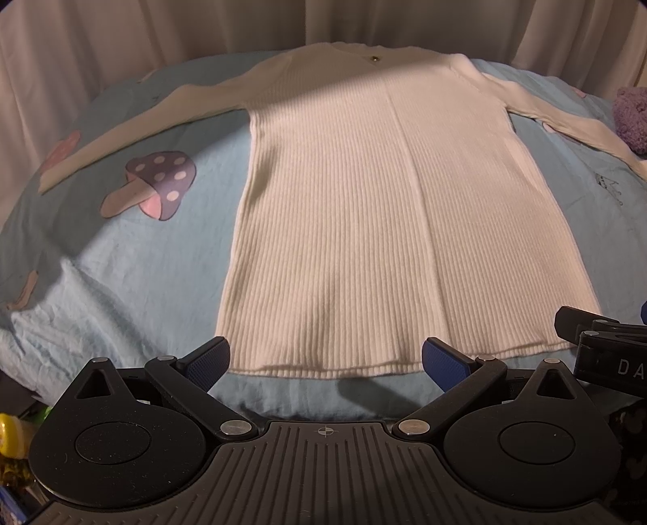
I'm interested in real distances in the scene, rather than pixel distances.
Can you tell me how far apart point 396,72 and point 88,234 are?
0.515 metres

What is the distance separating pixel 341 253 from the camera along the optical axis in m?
0.250

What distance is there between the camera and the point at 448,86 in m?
0.382

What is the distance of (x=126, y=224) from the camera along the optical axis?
29.6 centimetres

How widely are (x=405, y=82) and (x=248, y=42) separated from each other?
40.8 centimetres

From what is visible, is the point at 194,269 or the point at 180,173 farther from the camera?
the point at 180,173

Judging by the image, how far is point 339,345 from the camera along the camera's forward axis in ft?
0.696

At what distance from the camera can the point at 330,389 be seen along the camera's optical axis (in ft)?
0.653

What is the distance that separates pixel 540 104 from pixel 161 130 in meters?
0.636

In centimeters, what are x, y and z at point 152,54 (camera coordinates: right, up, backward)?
(-43.0, 53.2, -51.9)

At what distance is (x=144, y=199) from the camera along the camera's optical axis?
0.315m

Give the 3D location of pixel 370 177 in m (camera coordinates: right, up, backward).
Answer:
(0.047, 0.090, -0.292)

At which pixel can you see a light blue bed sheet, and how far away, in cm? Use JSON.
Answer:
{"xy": [121, 282], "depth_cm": 25.7}

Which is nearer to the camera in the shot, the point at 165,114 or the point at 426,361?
the point at 426,361

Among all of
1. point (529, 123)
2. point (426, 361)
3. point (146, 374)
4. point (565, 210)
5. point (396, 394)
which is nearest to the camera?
point (146, 374)

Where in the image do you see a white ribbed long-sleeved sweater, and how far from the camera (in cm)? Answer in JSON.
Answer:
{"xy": [384, 225], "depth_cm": 26.1}

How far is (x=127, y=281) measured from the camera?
0.258 metres

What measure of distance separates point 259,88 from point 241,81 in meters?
0.051

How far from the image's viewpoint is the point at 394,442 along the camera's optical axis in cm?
5.6
